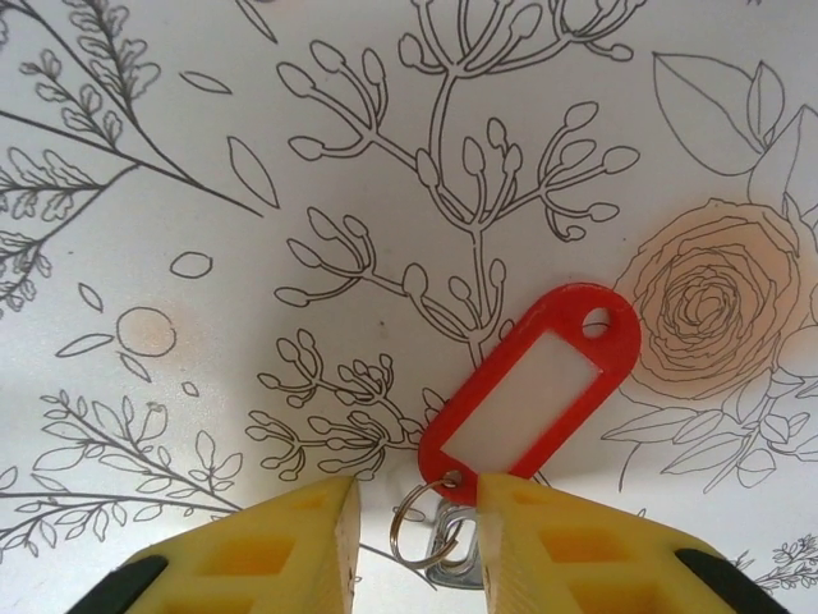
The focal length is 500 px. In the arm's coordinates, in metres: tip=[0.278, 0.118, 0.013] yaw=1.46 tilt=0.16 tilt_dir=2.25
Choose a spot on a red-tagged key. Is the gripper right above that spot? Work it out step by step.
Red-tagged key: at (450, 563)
Spot straight below the gripper: (417, 487)
Error right in the image ≈ 0.007 m
Error up in the image ≈ -0.021 m
Image right, in the arm's axes = (cos(yaw), sin(yaw)) = (cos(1.46), sin(1.46)) = (0.111, 0.994)
Image up, in the arm's axes = (-sin(yaw), cos(yaw)) = (-0.994, 0.111)
Move = error right · image right + error up · image up = 0.007 · (0.111, 0.994) + (-0.021) · (-0.994, 0.111) = (0.022, 0.005) m
Goal = tip + move = (0.278, 0.118) + (0.022, 0.005) = (0.300, 0.123) m
Length of the move = √(0.022² + 0.005²) = 0.023 m
Lined up (within 0.02 m)? 0.023 ≥ 0.02, so no
